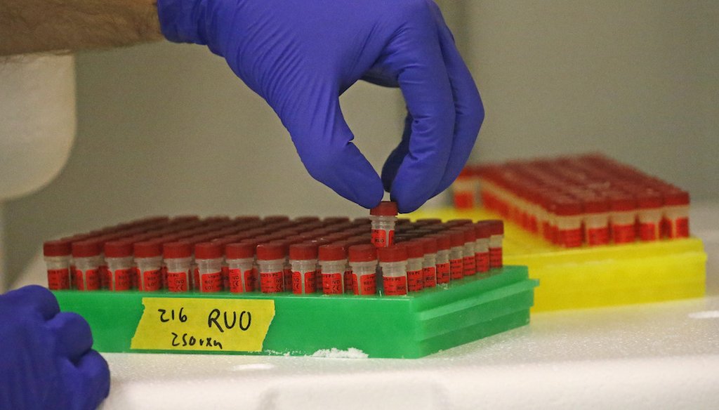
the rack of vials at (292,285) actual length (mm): 220
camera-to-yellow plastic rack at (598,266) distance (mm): 653
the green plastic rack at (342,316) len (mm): 207
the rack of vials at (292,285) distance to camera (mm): 589
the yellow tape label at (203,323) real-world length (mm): 60
